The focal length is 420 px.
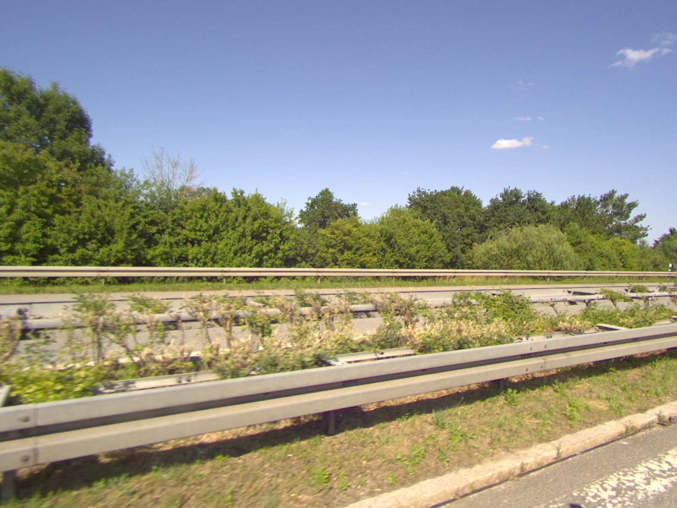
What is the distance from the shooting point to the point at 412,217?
25.0m

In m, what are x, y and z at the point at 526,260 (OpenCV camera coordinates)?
(13.74, 0.44, 31.07)

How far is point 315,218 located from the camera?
175 ft

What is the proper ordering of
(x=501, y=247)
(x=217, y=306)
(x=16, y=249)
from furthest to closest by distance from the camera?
(x=501, y=247)
(x=16, y=249)
(x=217, y=306)

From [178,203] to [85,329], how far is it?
50.9ft

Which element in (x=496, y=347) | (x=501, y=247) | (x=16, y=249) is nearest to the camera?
(x=496, y=347)

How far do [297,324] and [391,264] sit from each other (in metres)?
19.1

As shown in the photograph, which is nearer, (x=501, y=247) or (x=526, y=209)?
(x=501, y=247)

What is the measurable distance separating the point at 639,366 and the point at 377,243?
1787 cm

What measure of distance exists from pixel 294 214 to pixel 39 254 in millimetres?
11946

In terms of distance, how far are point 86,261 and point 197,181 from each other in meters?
14.3

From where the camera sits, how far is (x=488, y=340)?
393 cm

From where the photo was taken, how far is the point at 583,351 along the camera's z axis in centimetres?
443

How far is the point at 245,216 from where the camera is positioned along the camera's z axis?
18943 mm

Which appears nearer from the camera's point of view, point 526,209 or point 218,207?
point 218,207

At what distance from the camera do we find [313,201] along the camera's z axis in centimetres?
5723

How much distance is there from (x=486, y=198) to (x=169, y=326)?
179 feet

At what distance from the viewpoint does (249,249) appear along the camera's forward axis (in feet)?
62.2

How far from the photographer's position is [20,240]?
14290 mm

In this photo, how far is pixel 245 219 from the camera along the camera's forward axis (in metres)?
18.9

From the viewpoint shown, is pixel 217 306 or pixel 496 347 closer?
pixel 496 347

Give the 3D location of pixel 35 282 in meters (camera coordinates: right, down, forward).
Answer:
(-10.97, 0.98, 15.15)

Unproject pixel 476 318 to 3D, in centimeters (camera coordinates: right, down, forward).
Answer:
(151, 68, 464)
